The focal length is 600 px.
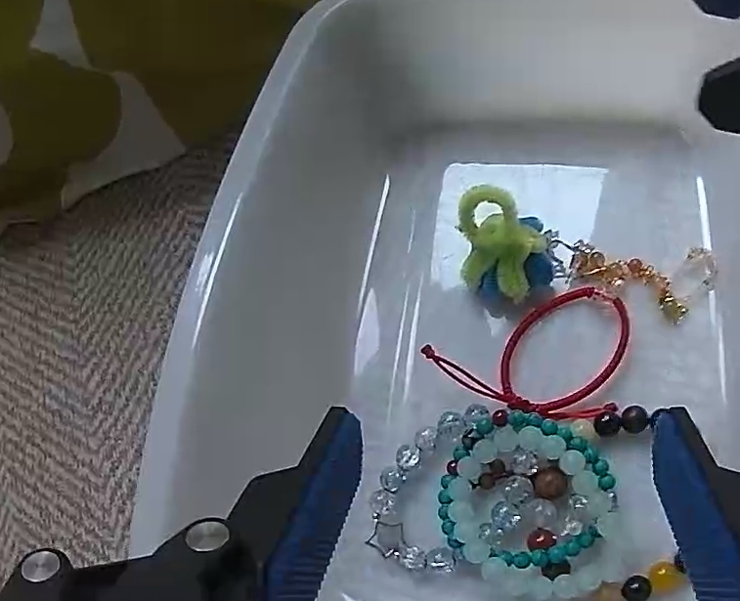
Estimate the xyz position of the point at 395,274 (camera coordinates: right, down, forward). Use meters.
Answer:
(0.011, -0.011, 0.253)

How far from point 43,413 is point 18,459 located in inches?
1.20

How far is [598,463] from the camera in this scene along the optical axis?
0.187m

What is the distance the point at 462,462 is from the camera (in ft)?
0.661

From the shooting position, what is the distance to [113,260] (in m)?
0.313

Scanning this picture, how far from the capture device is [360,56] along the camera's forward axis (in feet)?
0.844

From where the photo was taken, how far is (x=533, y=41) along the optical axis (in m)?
0.244

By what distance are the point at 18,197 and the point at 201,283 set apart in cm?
22.7

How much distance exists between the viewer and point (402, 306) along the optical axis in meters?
0.245

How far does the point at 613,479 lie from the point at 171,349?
15.1 centimetres

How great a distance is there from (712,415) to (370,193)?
0.173 m

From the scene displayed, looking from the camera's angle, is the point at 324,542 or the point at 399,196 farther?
the point at 399,196

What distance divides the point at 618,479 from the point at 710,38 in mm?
186

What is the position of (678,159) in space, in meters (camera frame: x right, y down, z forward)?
(0.138, -0.064, 0.241)

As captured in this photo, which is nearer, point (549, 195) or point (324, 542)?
point (324, 542)

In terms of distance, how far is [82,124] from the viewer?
0.300 metres

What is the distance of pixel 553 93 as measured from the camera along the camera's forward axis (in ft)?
0.857

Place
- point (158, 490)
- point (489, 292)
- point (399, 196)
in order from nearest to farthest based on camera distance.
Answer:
point (158, 490), point (489, 292), point (399, 196)

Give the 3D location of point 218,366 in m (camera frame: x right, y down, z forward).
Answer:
(-0.049, 0.021, 0.189)

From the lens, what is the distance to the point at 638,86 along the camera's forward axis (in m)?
0.245

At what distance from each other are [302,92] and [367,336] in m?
0.102

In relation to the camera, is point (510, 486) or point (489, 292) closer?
point (510, 486)

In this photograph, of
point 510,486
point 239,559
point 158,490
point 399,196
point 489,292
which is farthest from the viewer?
point 399,196
